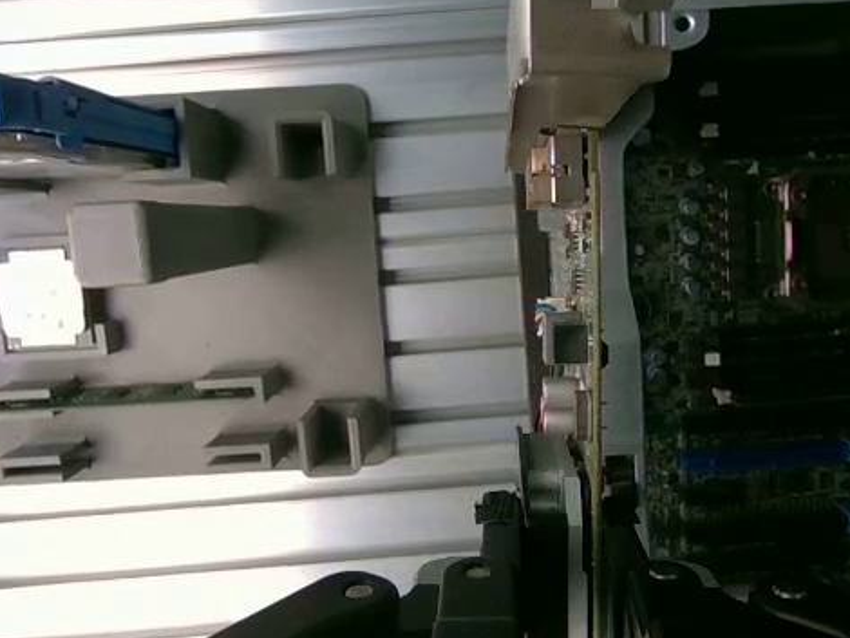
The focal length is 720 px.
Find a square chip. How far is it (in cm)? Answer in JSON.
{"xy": [42, 302], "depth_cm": 36.8}
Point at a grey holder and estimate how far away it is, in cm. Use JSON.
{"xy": [330, 261], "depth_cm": 38.5}
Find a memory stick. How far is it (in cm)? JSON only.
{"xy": [113, 394], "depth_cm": 37.8}
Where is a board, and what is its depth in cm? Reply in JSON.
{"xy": [809, 407], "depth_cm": 38.4}
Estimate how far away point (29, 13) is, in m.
0.37
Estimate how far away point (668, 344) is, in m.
0.38
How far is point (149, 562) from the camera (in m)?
0.41
